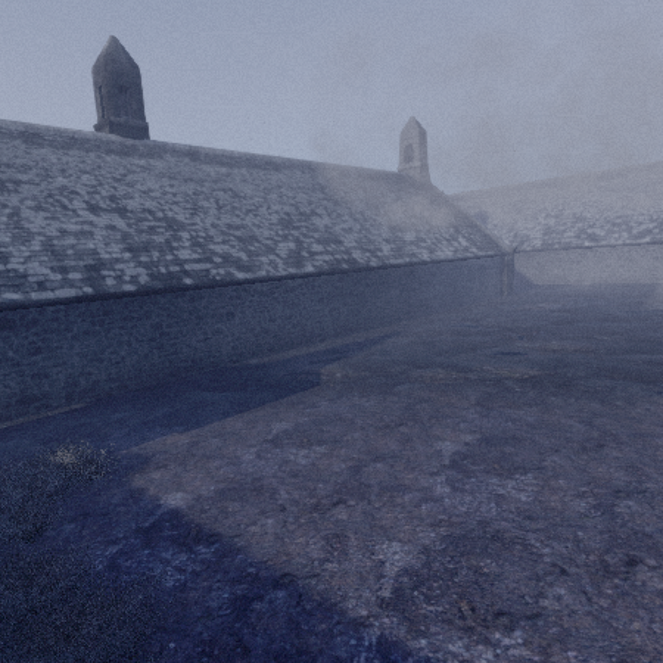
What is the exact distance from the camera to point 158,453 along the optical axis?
28.2ft

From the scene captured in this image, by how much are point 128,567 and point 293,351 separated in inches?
506

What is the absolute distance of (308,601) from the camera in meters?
4.75

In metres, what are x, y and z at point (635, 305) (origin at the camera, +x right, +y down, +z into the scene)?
(14.77, -1.27, 25.21)

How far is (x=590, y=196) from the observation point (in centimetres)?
4220

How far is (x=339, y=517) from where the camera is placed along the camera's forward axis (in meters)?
6.29

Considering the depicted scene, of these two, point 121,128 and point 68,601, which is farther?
point 121,128

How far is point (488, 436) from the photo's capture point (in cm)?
894

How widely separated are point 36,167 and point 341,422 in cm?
1349

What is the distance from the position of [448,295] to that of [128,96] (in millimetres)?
19201

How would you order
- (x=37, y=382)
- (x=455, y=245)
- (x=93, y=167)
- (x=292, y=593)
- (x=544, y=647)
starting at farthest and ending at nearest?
(x=455, y=245) → (x=93, y=167) → (x=37, y=382) → (x=292, y=593) → (x=544, y=647)

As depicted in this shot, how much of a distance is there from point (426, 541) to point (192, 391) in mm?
8750

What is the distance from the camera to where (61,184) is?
1481 cm

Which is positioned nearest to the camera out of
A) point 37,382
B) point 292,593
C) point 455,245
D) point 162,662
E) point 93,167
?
point 162,662

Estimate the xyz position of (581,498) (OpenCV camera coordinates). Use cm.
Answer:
(327, 223, 671)

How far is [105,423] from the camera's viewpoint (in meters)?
10.4

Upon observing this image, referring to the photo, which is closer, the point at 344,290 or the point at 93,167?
the point at 93,167

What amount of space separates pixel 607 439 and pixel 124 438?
903cm

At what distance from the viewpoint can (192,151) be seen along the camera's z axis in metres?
21.5

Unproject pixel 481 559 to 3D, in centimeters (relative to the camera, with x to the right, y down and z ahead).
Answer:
(162, 252, 544)

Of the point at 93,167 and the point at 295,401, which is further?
the point at 93,167

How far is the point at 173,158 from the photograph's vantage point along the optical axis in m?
20.4

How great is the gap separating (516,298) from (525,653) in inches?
1175
